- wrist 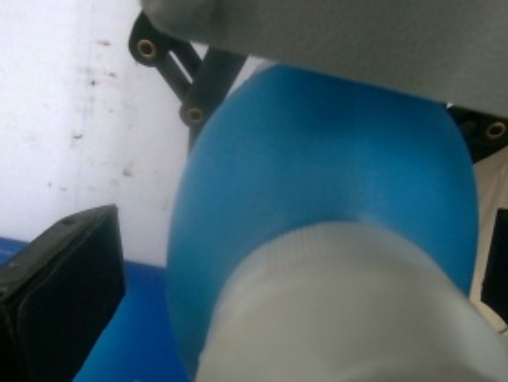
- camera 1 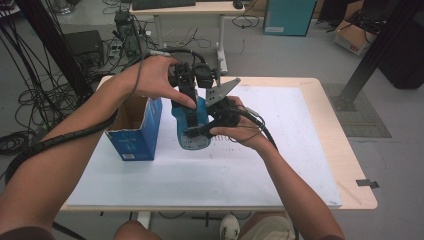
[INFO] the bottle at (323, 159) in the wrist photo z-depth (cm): 7.3
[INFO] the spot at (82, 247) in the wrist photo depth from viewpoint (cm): 9.5
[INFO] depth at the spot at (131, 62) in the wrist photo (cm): 31.2
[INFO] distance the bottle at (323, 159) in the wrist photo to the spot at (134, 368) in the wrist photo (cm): 21.4
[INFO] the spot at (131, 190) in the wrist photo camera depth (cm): 34.1
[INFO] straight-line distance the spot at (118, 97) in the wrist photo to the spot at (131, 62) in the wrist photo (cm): 2.9
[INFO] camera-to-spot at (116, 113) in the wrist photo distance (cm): 32.3
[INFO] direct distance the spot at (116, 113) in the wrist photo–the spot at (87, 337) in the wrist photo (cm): 25.6
